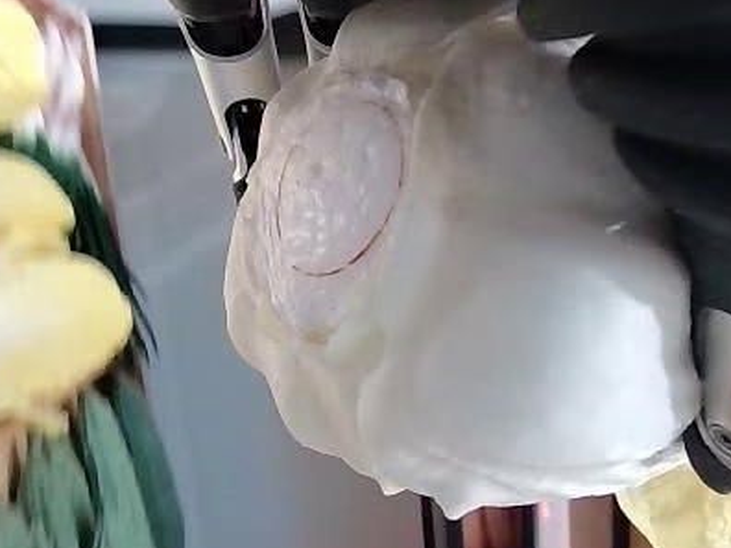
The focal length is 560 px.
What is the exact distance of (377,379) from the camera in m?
0.086

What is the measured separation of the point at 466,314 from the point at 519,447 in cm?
2.0

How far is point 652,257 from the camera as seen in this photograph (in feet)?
0.249

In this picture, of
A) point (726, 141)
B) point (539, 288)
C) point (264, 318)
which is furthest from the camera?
point (264, 318)

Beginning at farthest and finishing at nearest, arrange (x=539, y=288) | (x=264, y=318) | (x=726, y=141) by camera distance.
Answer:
(x=264, y=318), (x=539, y=288), (x=726, y=141)

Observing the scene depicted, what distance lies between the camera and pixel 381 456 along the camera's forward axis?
0.087 meters

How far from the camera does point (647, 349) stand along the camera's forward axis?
0.078m

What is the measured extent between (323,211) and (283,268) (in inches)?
0.51

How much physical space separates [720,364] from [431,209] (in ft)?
0.158

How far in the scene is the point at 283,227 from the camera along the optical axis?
0.323 ft

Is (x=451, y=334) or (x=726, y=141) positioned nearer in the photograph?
(x=726, y=141)

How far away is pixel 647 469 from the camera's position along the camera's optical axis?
8.4 cm

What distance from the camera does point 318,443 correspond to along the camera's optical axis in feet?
0.337

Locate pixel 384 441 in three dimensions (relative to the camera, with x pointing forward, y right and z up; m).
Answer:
(0.086, 0.003, -0.026)

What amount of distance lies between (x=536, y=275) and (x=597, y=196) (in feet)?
0.048

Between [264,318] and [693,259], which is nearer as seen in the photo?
[693,259]

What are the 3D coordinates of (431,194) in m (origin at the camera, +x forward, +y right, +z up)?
(0.083, 0.010, 0.012)

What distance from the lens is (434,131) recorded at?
3.27 inches

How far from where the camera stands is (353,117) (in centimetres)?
9.1

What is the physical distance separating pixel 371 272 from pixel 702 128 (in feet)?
0.162

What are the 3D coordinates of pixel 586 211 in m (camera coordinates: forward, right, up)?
(0.077, 0.031, 0.009)

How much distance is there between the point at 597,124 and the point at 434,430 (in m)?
0.049
